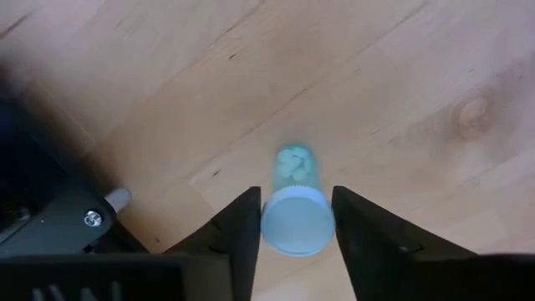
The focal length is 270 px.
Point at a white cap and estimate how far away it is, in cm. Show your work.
Position in the image: (298, 218)
Endpoints: (298, 186), (298, 256)
Size in pixels = 256 - 186 = 70 px
Actual size: about 2.6 cm
Distance from the camera = focal length * actual size / size in pixels = 270 * 2.6 / 70 = 10.0 cm
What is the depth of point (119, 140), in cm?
15.9
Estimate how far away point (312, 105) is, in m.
0.14
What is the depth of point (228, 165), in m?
0.16
